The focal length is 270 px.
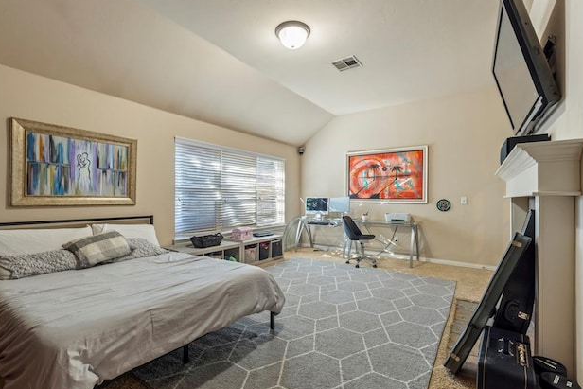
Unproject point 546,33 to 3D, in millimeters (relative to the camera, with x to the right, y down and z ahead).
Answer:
(1688, -1065, 1820)

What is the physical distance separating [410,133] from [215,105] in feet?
11.5

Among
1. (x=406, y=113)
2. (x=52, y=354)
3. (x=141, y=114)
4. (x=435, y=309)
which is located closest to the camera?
(x=52, y=354)

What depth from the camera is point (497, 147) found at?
14.2 ft

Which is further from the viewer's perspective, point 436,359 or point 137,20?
point 137,20

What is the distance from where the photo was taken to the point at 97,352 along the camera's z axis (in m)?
1.33

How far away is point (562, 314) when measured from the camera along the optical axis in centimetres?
136

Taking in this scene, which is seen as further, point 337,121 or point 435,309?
point 337,121

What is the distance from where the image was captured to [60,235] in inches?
103

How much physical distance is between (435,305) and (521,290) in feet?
4.74

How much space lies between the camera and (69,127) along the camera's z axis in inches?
114

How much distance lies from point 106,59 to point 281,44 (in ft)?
6.17

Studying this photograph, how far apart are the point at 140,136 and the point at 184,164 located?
0.72 metres

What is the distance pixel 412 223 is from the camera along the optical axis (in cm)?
473

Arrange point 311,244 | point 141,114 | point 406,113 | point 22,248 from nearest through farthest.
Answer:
point 22,248
point 141,114
point 406,113
point 311,244

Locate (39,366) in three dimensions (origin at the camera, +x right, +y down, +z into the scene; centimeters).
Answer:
(-113, 77, 122)

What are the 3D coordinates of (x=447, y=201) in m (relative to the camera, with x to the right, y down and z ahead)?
(2.70, 0.12, 4.75)

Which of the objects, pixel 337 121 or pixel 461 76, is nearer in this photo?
pixel 461 76

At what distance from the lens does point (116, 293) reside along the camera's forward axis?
178cm

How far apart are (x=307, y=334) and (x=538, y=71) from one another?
7.73 ft

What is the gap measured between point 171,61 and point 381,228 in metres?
4.46

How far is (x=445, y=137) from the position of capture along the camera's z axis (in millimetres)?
4782

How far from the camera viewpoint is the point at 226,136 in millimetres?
4762
